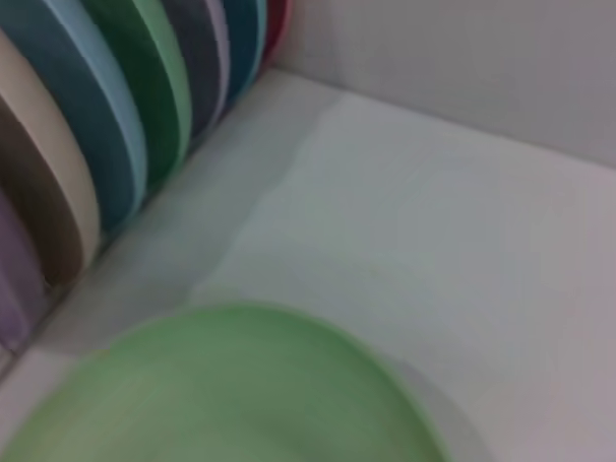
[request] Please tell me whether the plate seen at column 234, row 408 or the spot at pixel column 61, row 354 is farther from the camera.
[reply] The spot at pixel column 61, row 354
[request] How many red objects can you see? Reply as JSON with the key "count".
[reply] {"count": 1}
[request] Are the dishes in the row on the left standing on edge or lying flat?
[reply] Standing on edge
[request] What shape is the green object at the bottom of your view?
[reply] It is round, with a smoothly curved edge.
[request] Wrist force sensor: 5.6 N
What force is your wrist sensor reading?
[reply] My wrist force sensor reads 5.6 N.
